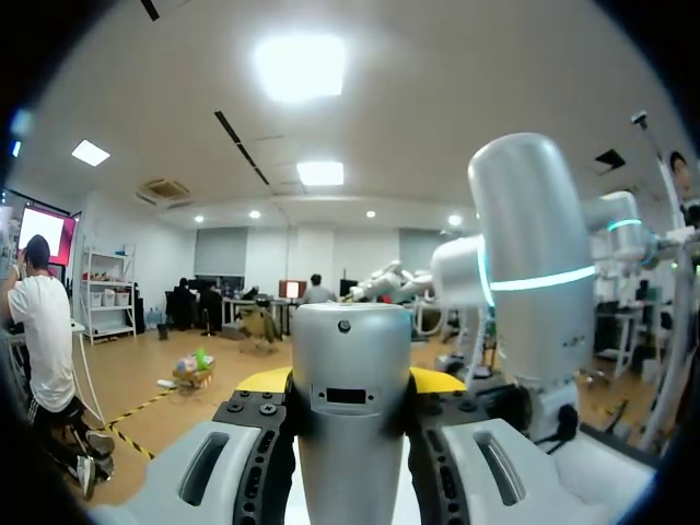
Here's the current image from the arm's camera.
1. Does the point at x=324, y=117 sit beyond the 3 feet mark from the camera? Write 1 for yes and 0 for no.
1
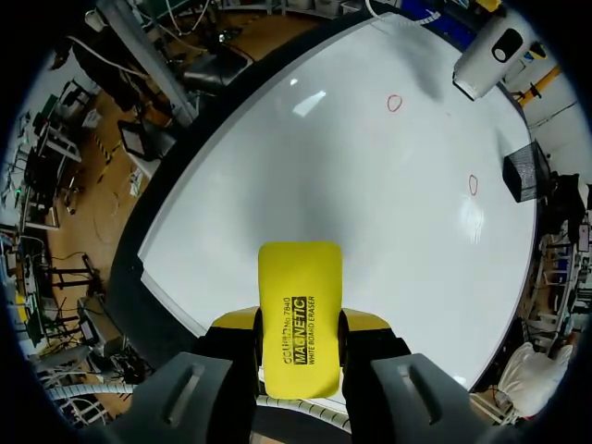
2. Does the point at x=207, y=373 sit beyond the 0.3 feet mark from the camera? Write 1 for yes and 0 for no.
0
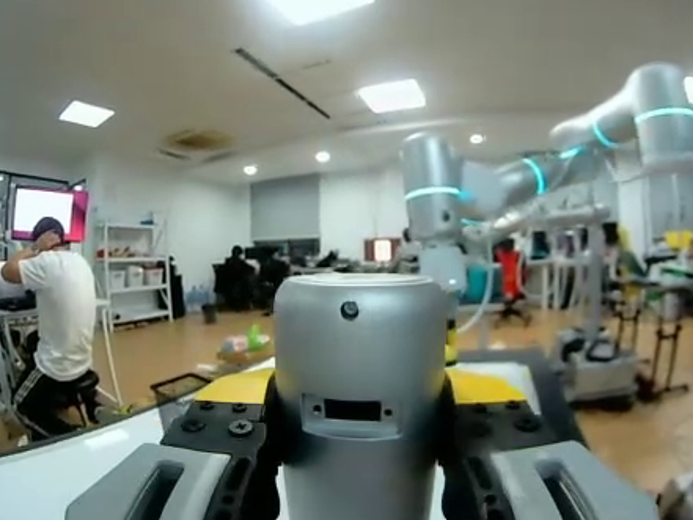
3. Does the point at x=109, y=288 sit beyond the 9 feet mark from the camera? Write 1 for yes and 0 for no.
1
